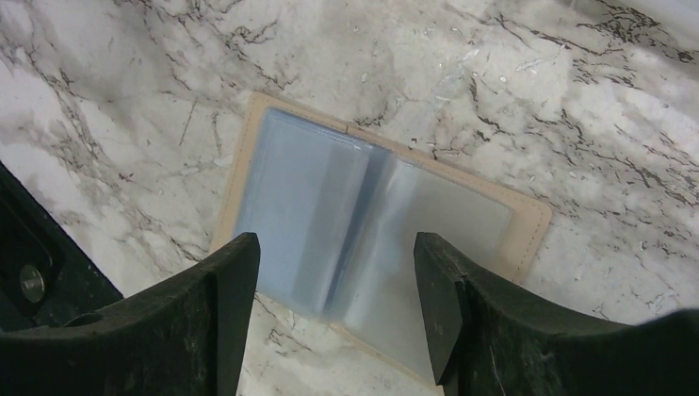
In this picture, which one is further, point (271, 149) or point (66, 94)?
point (66, 94)

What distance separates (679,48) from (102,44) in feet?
1.04

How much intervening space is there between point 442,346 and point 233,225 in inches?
6.33

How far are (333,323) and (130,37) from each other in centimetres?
21.8

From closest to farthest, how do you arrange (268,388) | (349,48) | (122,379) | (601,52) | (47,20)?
(122,379) → (601,52) → (349,48) → (268,388) → (47,20)

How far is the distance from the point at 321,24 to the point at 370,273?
128 millimetres

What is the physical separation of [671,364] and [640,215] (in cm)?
15.0

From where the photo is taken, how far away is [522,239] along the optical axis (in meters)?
0.18

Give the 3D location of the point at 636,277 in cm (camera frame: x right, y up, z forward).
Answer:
(11.6, -3.2, 16.2)

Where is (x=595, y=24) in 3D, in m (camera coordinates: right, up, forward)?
(0.097, 0.068, 0.157)

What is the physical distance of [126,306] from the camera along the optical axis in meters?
0.08

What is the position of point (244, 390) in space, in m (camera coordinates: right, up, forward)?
(-0.065, -0.120, 0.255)

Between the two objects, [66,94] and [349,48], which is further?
[66,94]

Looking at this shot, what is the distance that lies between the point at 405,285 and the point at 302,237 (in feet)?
0.18

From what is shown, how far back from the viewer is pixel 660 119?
0.499ft

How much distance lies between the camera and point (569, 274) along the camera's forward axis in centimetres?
17.2

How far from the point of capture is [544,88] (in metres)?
0.17

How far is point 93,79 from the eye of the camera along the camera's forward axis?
0.910 ft

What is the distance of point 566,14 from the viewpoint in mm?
160

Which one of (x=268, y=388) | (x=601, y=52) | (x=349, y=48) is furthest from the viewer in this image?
(x=268, y=388)

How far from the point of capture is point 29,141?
1.034 ft

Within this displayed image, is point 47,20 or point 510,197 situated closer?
point 510,197

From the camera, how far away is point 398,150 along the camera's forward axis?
0.20 meters
